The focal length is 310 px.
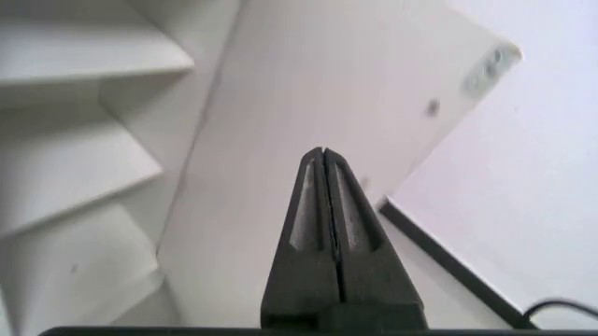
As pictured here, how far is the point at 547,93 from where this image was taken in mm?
482

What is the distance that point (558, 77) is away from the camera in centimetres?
47.4
